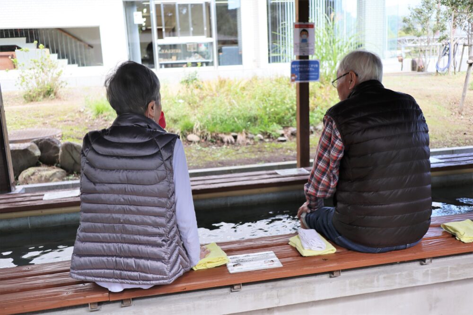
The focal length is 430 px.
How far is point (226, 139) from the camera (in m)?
7.43
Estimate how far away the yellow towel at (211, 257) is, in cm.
204.9
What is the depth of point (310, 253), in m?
2.11
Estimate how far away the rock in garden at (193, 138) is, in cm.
739.5
